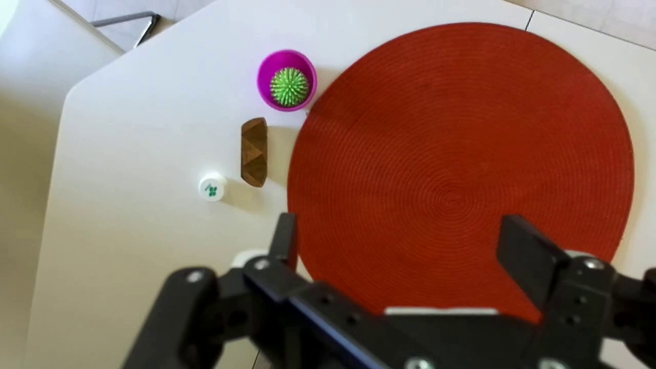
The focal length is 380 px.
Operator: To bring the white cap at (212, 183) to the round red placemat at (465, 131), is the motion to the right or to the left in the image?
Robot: right
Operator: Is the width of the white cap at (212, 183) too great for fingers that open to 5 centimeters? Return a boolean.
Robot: false
